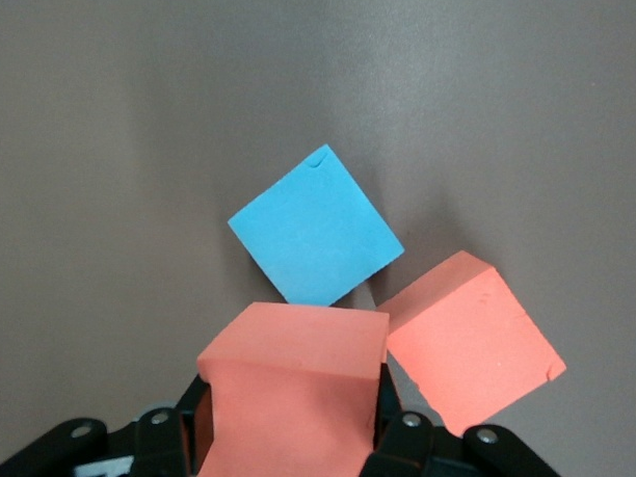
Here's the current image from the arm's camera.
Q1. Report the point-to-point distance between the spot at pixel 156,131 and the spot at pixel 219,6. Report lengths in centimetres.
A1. About 8.4 centimetres.

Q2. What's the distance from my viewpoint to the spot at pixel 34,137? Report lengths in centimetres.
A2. About 25.8 centimetres.

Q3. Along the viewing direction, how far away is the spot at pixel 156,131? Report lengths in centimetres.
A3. About 25.0 centimetres.

